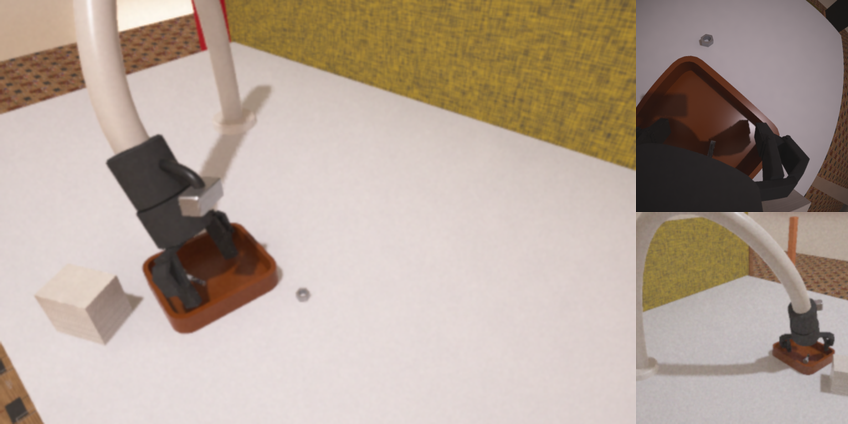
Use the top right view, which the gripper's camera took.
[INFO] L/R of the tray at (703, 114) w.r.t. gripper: left
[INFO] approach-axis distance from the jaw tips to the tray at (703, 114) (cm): 1.9
